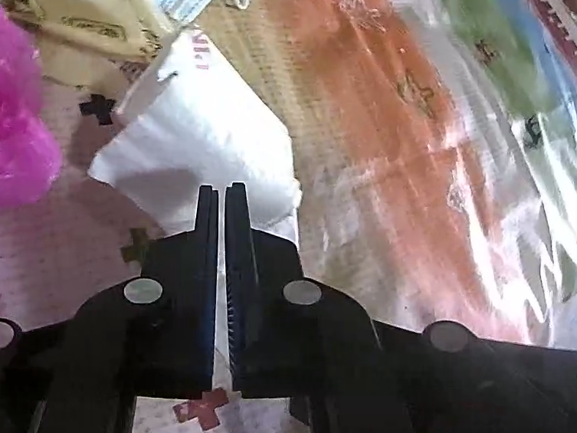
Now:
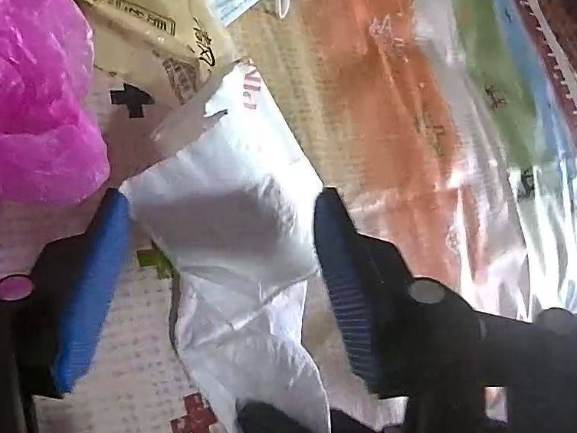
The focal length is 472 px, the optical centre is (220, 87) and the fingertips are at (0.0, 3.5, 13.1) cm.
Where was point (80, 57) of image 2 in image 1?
[29, 75]
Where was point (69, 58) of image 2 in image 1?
[19, 77]
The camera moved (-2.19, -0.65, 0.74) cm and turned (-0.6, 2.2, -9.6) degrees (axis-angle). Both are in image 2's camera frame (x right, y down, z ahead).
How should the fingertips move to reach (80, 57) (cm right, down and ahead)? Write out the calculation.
Match in image 1: (29, 75)
Lens distortion: too large to triangulate
Depth ≈ 11.6 cm
Right of the camera ≈ -3.6 cm
Down from the camera ≈ -0.8 cm
From the fingertips = (right, down, depth) − fingertips = (-3.6, -0.8, 11.6) − (0.0, 3.5, 13.1) = (-3.6, -4.3, -1.5) cm
Between the fingers? no
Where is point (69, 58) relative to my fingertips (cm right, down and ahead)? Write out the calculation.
Match in image 1: (19, 77)
Lens distortion: too large to triangulate
Depth ≈ 11.3 cm
Right of the camera ≈ -3.8 cm
Down from the camera ≈ -0.7 cm
From the fingertips = (right, down, depth) − fingertips = (-3.8, -0.7, 11.3) − (0.0, 3.5, 13.1) = (-3.8, -4.2, -1.8) cm
Between the fingers? no
